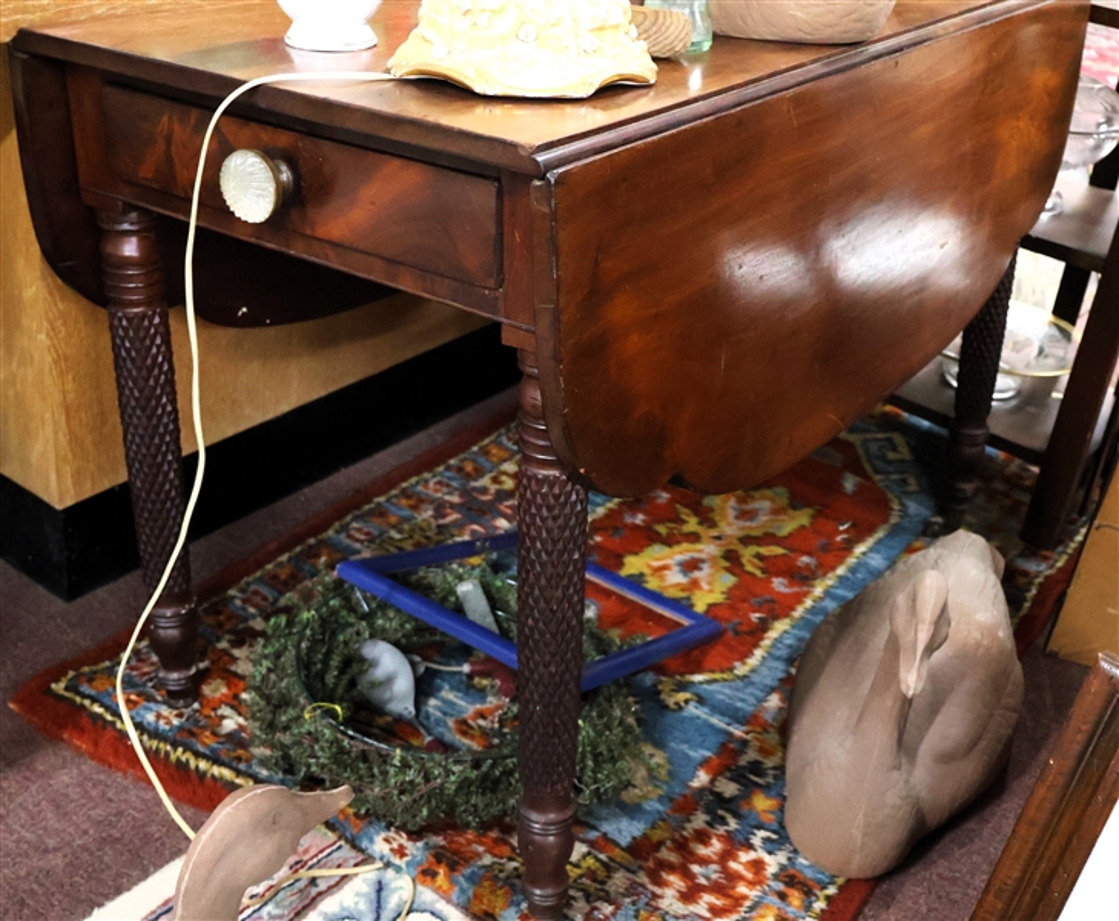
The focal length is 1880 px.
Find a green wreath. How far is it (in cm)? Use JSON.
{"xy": [395, 769], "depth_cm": 185.7}
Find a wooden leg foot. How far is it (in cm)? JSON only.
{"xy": [550, 651], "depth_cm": 170.2}
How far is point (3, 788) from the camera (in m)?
1.951
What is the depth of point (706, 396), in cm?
166.8
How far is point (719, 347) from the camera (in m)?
1.669
